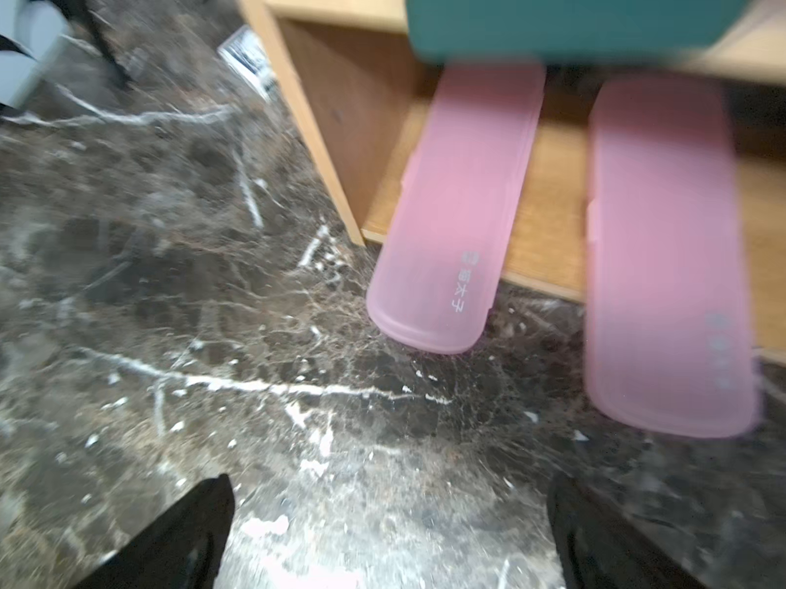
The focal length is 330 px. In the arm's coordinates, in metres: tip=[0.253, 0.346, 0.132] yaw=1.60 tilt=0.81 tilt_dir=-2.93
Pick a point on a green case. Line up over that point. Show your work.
Green case: pixel (562, 21)
Where the gripper would land: (422, 451)
Error right in the image: about 0.050 m
Error up in the image: about 0.105 m
Image right, in the arm's axes = (cos(yaw), sin(yaw)) = (cos(1.60), sin(1.60)) = (-0.029, 1.000)
Image up, in the arm's axes = (-sin(yaw), cos(yaw)) = (-1.000, -0.029)
Move = error right * image right + error up * image up = 0.050 * (-0.029, 1.000) + 0.105 * (-1.000, -0.029) = (-0.106, 0.047) m
New position = tip + move = (0.253, 0.346) + (-0.106, 0.047) = (0.147, 0.393) m
Distance to move = sqrt((-0.106)^2 + 0.047^2) = 0.116 m
Lined up already (within 0.02 m)? 0.116 >= 0.02, so no
